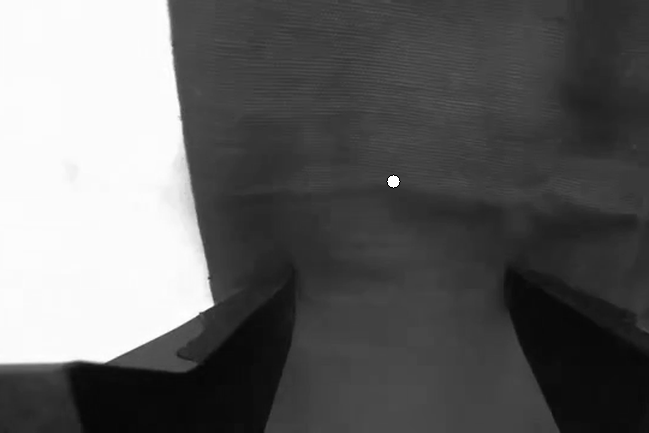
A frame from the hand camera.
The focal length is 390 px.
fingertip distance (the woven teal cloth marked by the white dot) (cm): 3.1
